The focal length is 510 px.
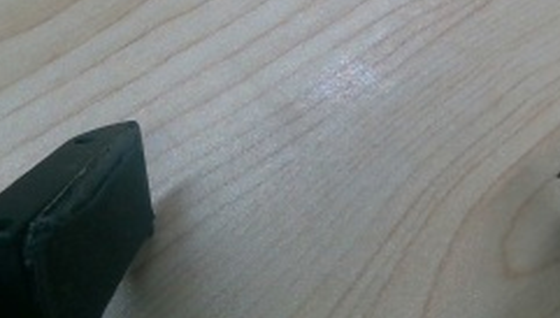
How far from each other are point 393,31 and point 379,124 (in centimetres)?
2.5

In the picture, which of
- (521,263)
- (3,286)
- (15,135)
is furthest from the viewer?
(15,135)

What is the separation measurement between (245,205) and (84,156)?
0.112 ft

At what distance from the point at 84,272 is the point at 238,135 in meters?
0.047

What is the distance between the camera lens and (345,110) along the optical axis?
110 millimetres

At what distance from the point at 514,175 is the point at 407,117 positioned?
2.5 cm

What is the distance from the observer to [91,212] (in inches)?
2.90

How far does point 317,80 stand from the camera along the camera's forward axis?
11.4cm

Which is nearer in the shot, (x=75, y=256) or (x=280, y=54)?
(x=75, y=256)

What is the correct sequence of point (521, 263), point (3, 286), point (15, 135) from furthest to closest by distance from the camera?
point (15, 135) → point (521, 263) → point (3, 286)

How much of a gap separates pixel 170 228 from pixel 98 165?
0.028m

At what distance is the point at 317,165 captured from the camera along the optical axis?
10.6 cm

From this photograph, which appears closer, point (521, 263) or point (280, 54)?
point (521, 263)

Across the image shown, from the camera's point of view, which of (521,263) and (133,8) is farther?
(133,8)

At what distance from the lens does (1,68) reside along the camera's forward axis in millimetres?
122

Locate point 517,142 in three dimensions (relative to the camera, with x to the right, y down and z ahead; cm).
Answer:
(5.1, -0.4, 10.4)

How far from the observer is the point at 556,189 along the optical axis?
0.099 m

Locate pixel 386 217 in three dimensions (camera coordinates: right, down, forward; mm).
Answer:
(22, 12, 100)

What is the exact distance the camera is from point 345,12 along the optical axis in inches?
4.74

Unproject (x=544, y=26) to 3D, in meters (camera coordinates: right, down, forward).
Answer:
(0.063, -0.032, 0.114)

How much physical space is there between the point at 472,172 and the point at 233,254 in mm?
52

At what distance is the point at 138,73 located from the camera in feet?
0.389

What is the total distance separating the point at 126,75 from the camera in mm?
118
